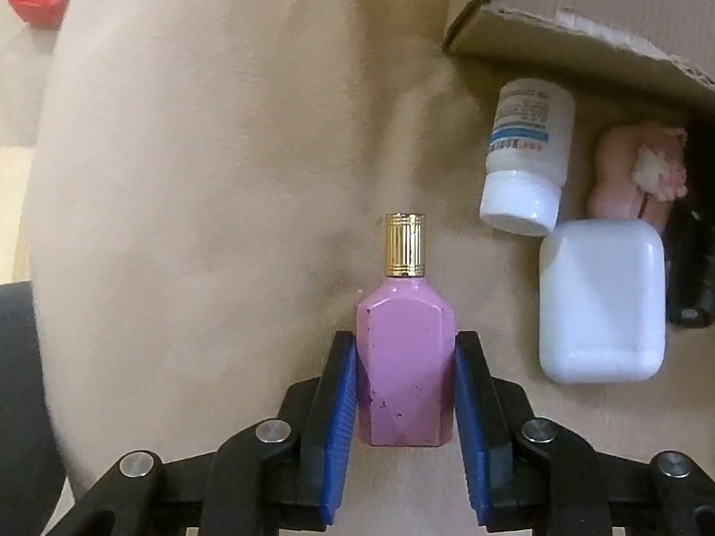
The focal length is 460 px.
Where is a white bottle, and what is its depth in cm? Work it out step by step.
Position in the image: (534, 113)
Opposite edges: (488, 150), (568, 163)
Size in the image = sqrt((568 - 488)^2 + (163 - 150)^2) = 81 px
Physical size: about 2.6 cm
Depth = focal length * physical size / size in the image = 460 * 2.6 / 81 = 14.8 cm
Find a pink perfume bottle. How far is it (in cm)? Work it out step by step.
Position in the image: (403, 323)
Opposite edges: (356, 330), (455, 330)
Size in the image = 455 - 356 = 99 px
Physical size: about 2.4 cm
Depth = focal length * physical size / size in the image = 460 * 2.4 / 99 = 11.2 cm
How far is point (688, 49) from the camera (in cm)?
15.7
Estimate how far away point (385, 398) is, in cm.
10.5
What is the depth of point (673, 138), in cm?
14.6
